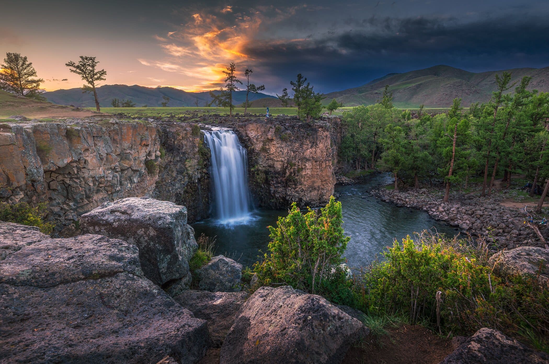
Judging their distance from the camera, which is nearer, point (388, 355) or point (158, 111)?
point (388, 355)

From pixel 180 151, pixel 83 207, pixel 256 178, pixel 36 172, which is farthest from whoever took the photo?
pixel 256 178

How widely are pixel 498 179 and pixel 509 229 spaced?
81.9 feet

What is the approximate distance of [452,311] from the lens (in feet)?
22.4

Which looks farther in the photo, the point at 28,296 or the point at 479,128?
the point at 479,128

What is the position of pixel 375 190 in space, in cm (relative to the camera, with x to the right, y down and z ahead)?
(1920, 160, 4700)

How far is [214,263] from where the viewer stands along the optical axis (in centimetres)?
1270

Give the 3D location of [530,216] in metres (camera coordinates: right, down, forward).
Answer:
(22.69, 3.06, 21.83)

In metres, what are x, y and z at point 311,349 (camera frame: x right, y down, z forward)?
(0.73, 3.30, 4.84)

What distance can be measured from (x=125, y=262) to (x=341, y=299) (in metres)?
7.00

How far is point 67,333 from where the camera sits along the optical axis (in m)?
4.66

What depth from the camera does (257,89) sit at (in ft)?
196

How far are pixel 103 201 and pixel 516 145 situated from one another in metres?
53.3

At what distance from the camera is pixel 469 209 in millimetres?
33094

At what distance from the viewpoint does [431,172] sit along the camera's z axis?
172 ft

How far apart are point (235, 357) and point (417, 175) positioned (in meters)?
47.7

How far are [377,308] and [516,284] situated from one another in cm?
372

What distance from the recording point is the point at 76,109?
3291 cm

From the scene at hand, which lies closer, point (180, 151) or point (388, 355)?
point (388, 355)

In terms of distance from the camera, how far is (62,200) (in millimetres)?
17750

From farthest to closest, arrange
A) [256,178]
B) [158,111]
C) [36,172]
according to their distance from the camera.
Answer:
1. [158,111]
2. [256,178]
3. [36,172]

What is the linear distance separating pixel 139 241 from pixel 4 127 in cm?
1323

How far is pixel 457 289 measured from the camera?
668 centimetres
